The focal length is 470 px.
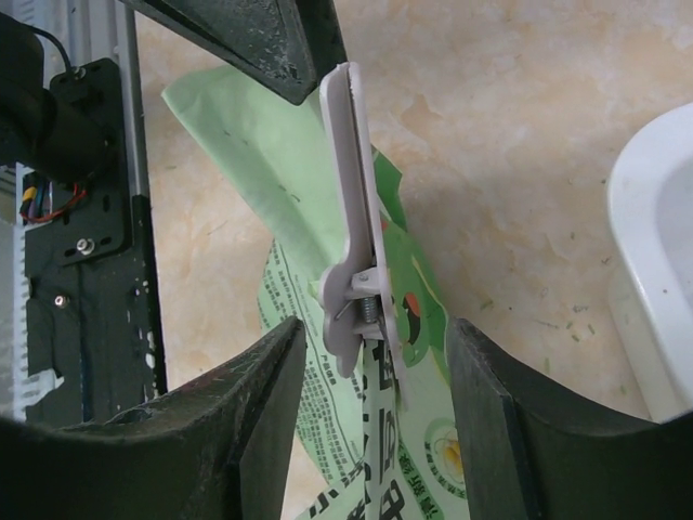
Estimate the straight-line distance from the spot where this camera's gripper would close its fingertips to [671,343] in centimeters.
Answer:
10.5

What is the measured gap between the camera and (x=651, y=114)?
317mm

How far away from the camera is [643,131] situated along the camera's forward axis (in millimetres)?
175

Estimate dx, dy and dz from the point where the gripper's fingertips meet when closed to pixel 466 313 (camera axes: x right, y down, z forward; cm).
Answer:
(7.4, 1.6, 17.3)

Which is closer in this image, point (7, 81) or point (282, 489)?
point (282, 489)

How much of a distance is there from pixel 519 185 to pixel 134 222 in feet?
1.058

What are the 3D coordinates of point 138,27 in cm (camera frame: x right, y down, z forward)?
(-20.6, -23.2, 48.7)

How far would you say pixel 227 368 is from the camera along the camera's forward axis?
10.3 cm

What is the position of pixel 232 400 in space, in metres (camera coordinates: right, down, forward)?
(-0.020, 0.025, 0.085)

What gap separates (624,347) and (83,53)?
553mm

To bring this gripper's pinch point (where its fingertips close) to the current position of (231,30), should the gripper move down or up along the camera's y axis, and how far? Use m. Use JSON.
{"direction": "up", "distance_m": 0.097}

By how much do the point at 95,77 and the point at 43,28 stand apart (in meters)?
0.115

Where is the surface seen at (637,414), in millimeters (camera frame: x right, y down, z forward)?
(182, 97, 275)

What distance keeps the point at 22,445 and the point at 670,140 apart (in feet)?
0.691

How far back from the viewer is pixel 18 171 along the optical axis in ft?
1.563

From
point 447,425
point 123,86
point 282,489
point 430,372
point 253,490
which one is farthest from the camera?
point 123,86

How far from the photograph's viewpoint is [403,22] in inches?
15.65

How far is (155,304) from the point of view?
0.399 meters

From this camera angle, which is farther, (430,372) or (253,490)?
(430,372)

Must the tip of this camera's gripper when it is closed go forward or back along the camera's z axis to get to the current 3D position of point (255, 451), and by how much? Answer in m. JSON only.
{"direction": "back", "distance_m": 0.058}

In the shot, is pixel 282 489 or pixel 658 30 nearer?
pixel 282 489

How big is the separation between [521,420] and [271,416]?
55mm

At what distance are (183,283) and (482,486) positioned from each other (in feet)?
1.118

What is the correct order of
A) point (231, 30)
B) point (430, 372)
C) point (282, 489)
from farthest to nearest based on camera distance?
point (430, 372) → point (231, 30) → point (282, 489)

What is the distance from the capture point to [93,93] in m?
0.465

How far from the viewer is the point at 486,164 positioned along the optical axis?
0.344 m

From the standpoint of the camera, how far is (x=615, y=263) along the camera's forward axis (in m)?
0.300
